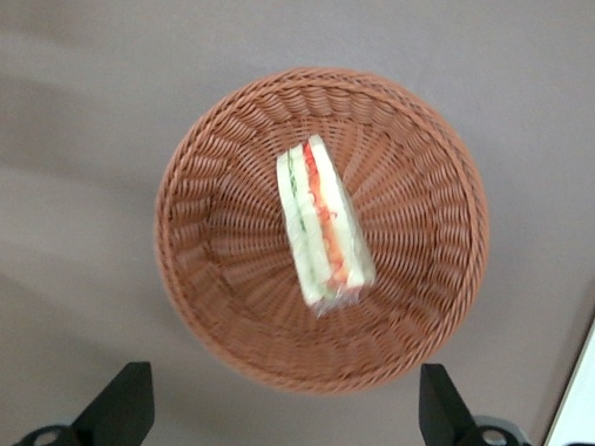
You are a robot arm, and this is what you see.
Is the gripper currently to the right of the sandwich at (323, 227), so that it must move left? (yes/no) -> No
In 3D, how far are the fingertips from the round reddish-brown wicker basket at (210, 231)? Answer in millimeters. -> I estimate 302 millimeters.
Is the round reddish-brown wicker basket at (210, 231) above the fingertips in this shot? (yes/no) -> Yes.
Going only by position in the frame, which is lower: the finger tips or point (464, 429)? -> Point (464, 429) is lower in the frame.
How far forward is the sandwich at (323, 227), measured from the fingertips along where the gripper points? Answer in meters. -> 0.191 meters along the approach axis.
